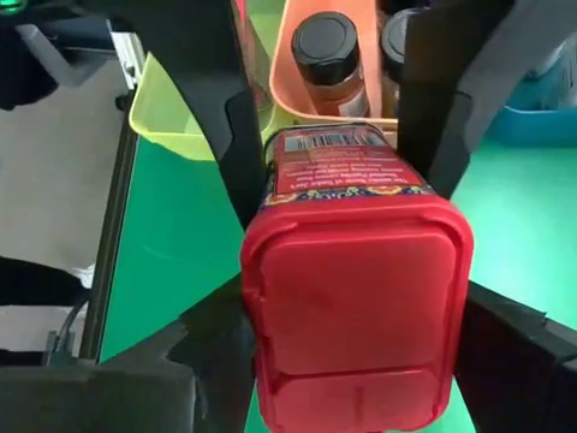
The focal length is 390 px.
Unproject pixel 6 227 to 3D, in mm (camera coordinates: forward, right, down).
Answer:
(1488, -1035, 42)

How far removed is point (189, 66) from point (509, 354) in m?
0.086

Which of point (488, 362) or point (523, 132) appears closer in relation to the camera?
point (488, 362)

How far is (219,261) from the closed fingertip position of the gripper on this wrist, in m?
0.253

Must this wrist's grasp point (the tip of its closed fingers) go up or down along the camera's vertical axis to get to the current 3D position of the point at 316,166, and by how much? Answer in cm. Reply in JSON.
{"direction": "up", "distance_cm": 3.2}

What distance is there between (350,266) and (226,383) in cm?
3.3

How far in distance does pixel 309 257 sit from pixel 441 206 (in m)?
0.027

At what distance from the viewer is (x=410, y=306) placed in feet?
0.262

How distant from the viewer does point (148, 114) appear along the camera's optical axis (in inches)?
13.31

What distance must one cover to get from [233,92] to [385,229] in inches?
1.78

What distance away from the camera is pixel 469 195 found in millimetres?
306

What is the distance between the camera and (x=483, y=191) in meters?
0.304

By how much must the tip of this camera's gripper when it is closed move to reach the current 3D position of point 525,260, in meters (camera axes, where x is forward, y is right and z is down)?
(0.174, 0.162, 0.014)

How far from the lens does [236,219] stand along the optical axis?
13.96 inches

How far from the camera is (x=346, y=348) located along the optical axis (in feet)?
0.280

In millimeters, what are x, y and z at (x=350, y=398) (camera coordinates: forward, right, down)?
(93, 15, 44)

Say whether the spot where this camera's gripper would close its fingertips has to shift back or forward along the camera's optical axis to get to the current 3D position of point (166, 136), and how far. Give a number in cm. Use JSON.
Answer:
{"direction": "forward", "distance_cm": 21.0}

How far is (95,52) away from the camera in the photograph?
980mm

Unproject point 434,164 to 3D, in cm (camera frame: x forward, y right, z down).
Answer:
(10.5, 4.0, -1.4)

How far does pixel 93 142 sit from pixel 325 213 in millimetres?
1620

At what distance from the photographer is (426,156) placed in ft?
0.351

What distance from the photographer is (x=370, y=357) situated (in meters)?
0.087

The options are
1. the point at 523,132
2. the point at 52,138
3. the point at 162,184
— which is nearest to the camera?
the point at 523,132

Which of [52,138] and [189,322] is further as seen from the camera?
[52,138]

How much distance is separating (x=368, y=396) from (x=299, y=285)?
37mm

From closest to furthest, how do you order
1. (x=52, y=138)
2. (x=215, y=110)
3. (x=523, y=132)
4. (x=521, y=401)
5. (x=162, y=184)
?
(x=521, y=401)
(x=215, y=110)
(x=523, y=132)
(x=162, y=184)
(x=52, y=138)

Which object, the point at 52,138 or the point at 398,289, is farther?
the point at 52,138
